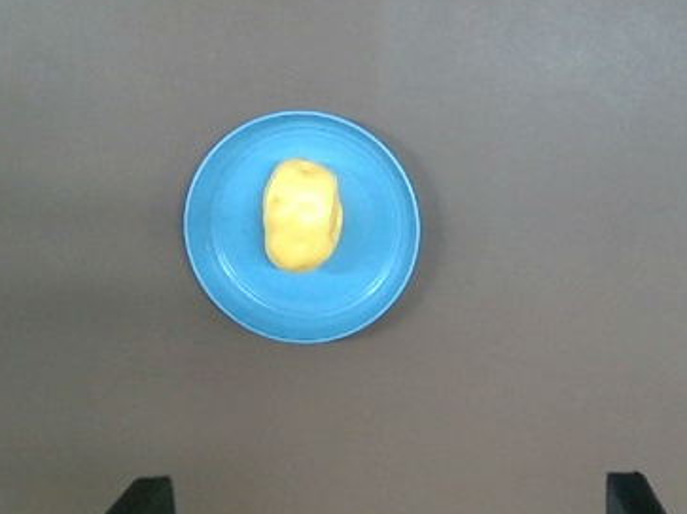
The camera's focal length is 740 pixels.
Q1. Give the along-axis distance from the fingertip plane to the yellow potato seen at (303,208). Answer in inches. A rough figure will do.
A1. 17 inches.

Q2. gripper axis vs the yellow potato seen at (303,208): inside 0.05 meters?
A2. No.

